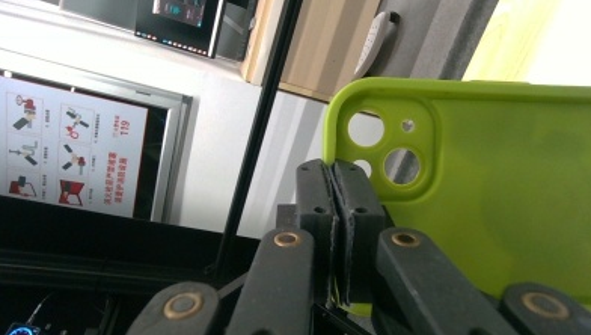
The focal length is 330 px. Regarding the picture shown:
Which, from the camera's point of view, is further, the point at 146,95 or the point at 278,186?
the point at 278,186

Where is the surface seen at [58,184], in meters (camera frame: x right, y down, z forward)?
(-0.879, 0.064, 1.199)

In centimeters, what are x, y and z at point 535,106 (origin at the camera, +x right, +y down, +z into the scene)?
(7.3, -1.8, 9.8)

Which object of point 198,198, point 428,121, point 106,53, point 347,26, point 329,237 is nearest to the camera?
point 329,237

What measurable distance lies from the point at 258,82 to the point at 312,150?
1.193 feet

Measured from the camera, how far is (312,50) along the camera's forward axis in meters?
1.259

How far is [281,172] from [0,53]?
101.4 centimetres

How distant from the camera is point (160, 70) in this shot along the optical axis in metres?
1.142

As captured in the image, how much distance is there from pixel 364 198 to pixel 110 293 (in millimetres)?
1242

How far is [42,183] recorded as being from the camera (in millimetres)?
1187

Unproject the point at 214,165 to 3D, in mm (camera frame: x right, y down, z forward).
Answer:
(-322, -9, 1307)

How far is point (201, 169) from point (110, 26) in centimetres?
84.9

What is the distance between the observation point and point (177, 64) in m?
1.145

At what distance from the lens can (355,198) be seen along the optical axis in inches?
3.24

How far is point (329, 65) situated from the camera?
1.299m

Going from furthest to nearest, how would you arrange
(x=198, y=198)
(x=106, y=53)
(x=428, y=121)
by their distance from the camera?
(x=198, y=198) → (x=106, y=53) → (x=428, y=121)

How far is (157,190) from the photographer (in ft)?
4.234

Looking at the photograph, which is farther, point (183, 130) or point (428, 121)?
point (183, 130)

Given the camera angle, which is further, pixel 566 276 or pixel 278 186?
pixel 278 186

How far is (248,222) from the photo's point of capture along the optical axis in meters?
1.463

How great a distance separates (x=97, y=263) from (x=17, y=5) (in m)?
1.051

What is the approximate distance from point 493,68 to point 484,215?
29.7 cm

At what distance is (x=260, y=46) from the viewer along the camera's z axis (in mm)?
1188
